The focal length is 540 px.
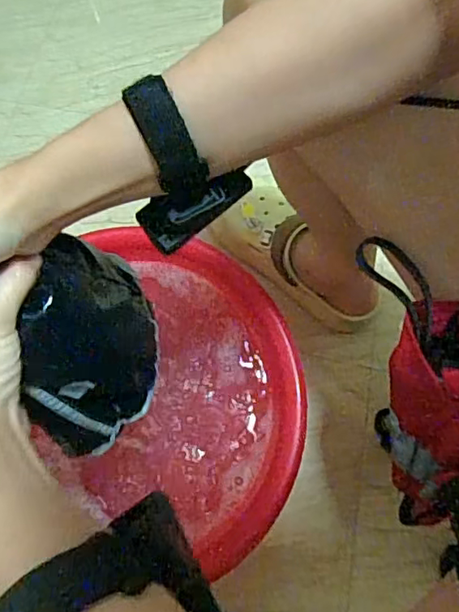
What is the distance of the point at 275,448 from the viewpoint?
613 millimetres

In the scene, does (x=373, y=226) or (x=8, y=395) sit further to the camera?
(x=373, y=226)

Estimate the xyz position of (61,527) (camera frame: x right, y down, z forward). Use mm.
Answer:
(-75, 95, 247)

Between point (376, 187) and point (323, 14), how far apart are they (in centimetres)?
16.7

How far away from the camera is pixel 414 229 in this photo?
0.403 m

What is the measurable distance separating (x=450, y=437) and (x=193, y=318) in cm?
31.6

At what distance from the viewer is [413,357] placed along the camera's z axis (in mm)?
419

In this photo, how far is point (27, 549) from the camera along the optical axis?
0.235 metres

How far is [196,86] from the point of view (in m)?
0.253

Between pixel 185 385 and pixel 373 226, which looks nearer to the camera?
pixel 373 226

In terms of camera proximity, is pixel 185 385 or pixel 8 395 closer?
pixel 8 395

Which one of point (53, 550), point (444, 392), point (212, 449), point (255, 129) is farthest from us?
point (212, 449)

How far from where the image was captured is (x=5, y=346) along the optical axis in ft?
0.877

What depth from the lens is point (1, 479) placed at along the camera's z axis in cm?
24.9

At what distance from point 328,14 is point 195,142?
87mm

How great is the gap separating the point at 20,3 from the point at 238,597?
0.937m

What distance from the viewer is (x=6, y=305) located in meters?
0.270

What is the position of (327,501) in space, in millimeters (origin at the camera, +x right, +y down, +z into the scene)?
(108, 220, 696)

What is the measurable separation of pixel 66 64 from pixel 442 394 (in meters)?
0.746

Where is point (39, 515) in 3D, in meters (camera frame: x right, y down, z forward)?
(-0.085, 0.090, 0.247)

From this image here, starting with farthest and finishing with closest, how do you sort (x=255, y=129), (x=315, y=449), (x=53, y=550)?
(x=315, y=449) → (x=255, y=129) → (x=53, y=550)

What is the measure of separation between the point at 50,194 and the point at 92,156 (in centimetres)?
2.9

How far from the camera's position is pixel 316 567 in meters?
0.678
